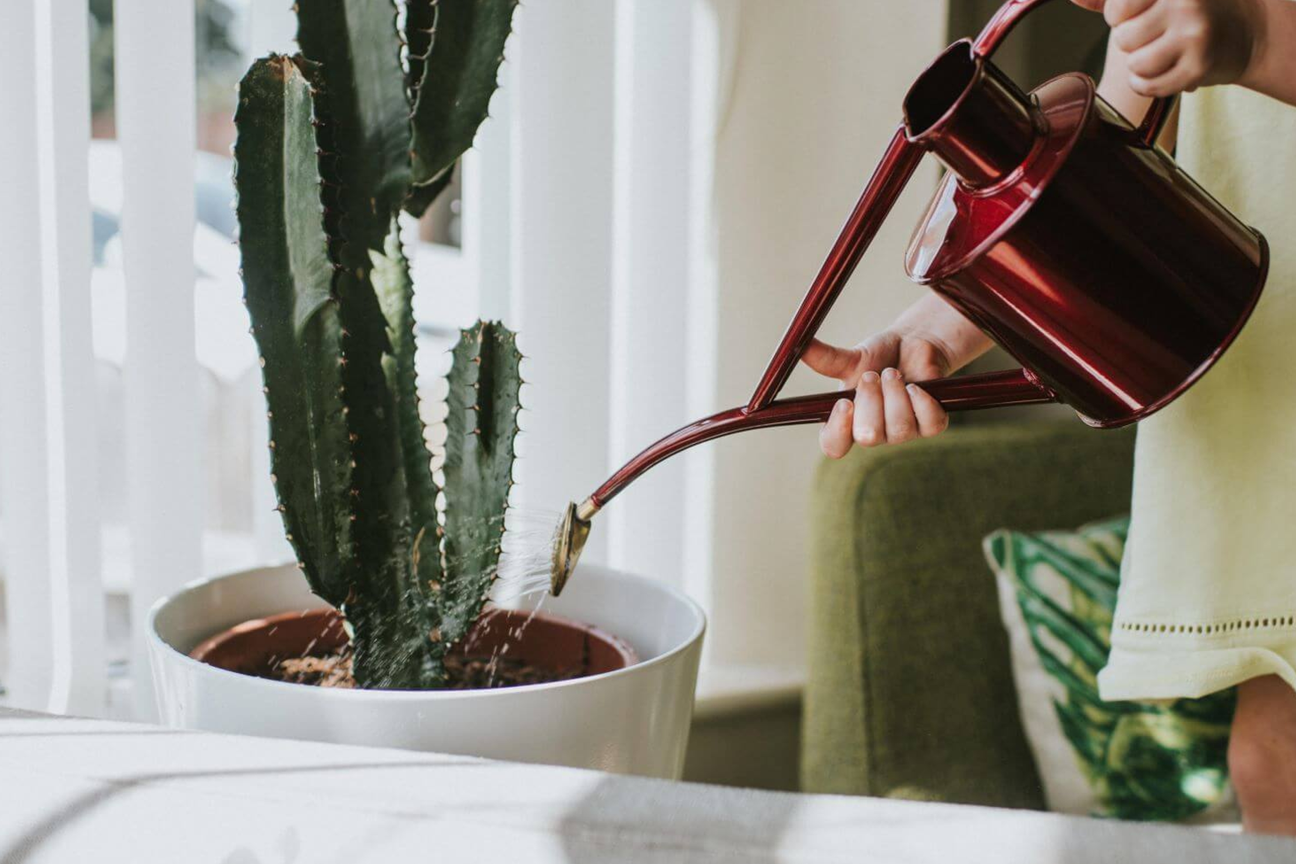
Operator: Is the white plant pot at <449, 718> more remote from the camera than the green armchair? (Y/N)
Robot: N
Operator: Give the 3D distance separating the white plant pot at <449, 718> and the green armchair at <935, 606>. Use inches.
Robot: 28.8
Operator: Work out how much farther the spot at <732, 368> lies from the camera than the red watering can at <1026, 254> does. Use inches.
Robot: 34.1
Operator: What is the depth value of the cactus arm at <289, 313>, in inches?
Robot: 32.1
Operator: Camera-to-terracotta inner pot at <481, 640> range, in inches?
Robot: 37.0
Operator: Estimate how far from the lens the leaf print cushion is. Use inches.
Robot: 51.7
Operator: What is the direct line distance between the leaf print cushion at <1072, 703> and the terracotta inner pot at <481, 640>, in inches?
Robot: 23.8
